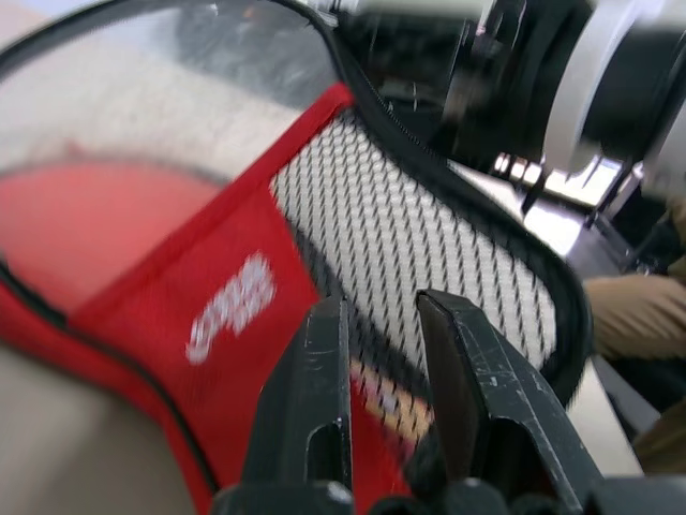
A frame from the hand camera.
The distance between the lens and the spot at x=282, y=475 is 56 millimetres.
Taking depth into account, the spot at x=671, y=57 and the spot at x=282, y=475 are 152 millimetres apart.
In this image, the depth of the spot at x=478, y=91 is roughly 149 millimetres.
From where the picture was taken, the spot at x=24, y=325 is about 176 millimetres away.
